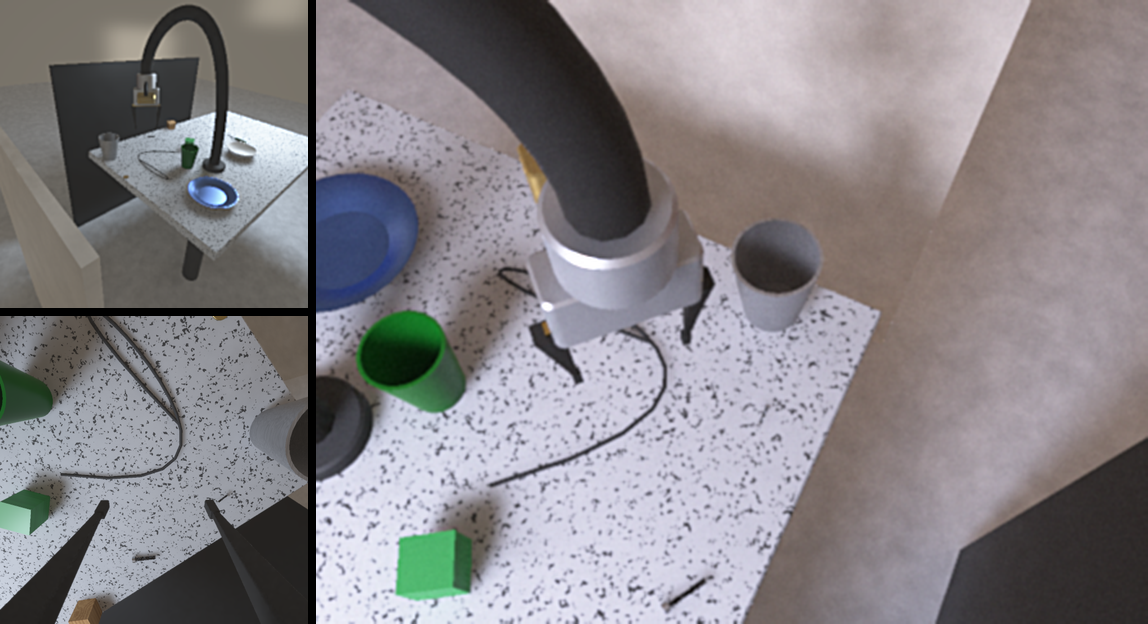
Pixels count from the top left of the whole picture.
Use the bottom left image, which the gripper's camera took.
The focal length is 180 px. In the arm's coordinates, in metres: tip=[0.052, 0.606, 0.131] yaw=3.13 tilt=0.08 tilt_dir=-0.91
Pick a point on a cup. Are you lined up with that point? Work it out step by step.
Cup: at (278, 433)
Spot straight below the gripper: (160, 466)
Gap right in the image ≈ 0.104 m
Gap up in the image ≈ 0.053 m
Image right, in the arm's axes = (cos(yaw), sin(yaw)) = (cos(3.13), sin(3.13)) = (-1.000, 0.012)
Image up, in the arm's axes = (-sin(yaw), cos(yaw)) = (-0.012, -1.000)
Move = gap right · image right + gap up · image up = 0.104 · (-1.000, 0.012) + 0.053 · (-0.012, -1.000) = (-0.105, -0.052) m
Goal = tip + move = (0.052, 0.606) + (-0.105, -0.052) = (-0.053, 0.554) m
Length of the move = √((-0.105)² + (-0.052)²) = 0.117 m
Lined up (within 0.02 m)? 0.117 ≥ 0.02, so no
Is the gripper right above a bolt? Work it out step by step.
Bolt: at (224, 497)
Spot straight below the gripper: (160, 466)
Gap right in the image ≈ 0.092 m
Gap up in the image ≈ -0.043 m
Image right, in the arm's axes = (cos(yaw), sin(yaw)) = (cos(3.13), sin(3.13)) = (-1.000, 0.012)
Image up, in the arm's axes = (-sin(yaw), cos(yaw)) = (-0.012, -1.000)
Move = gap right · image right + gap up · image up = 0.092 · (-1.000, 0.012) + (-0.043) · (-0.012, -1.000) = (-0.091, 0.044) m
Goal = tip + move = (0.052, 0.606) + (-0.091, 0.044) = (-0.039, 0.650) m
Length of the move = √((-0.091)² + 0.044²) = 0.101 m
Lined up (within 0.02 m)? 0.101 ≥ 0.02, so no
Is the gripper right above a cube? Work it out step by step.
Cube: at (24, 511)
Spot straight below the gripper: (160, 466)
Gap right in the image ≈ -0.178 m
Gap up in the image ≈ -0.052 m
Image right, in the arm's axes = (cos(yaw), sin(yaw)) = (cos(3.13), sin(3.13)) = (-1.000, 0.012)
Image up, in the arm's axes = (-sin(yaw), cos(yaw)) = (-0.012, -1.000)
Move = gap right · image right + gap up · image up = -0.178 · (-1.000, 0.012) + (-0.052) · (-0.012, -1.000) = (0.179, 0.050) m
Goal = tip + move = (0.052, 0.606) + (0.179, 0.050) = (0.231, 0.656) m
Length of the move = √(0.179² + 0.050²) = 0.186 m
Lined up (within 0.02 m)? 0.186 ≥ 0.02, so no
